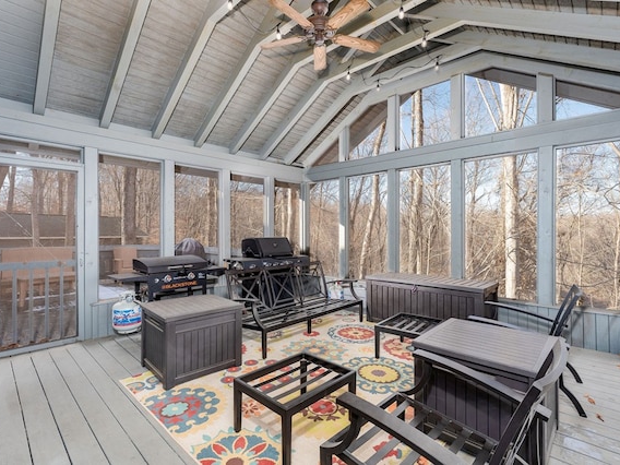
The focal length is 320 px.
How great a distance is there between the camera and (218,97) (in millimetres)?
4841

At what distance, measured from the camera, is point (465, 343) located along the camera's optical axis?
2082 millimetres

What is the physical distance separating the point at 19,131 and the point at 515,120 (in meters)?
6.17

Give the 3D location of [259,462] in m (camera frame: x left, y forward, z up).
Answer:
(0.31, 1.96, -1.39)

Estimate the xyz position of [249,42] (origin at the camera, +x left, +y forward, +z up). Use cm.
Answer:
(81, 436, 257)

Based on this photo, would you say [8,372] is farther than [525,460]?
Yes

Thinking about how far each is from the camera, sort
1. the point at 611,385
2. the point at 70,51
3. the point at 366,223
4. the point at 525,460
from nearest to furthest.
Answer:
the point at 525,460
the point at 611,385
the point at 70,51
the point at 366,223

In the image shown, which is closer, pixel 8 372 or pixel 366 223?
pixel 8 372

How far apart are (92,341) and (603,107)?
682 centimetres

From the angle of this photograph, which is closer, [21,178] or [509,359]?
[509,359]

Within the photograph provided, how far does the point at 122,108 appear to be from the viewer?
446 cm

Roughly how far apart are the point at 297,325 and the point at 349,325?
30.2 inches

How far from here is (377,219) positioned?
231 inches

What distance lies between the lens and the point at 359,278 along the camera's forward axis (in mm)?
6055

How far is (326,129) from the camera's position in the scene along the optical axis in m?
6.41

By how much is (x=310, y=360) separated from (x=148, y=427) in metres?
1.25

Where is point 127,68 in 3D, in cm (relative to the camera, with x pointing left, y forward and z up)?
(215, 384, 194)

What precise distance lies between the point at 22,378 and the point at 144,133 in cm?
337

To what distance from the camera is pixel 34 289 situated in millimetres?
3936

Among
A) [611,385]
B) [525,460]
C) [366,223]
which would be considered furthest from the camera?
[366,223]

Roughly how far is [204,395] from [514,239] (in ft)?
13.8

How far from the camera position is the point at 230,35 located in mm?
4179

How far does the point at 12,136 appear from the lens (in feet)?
12.3
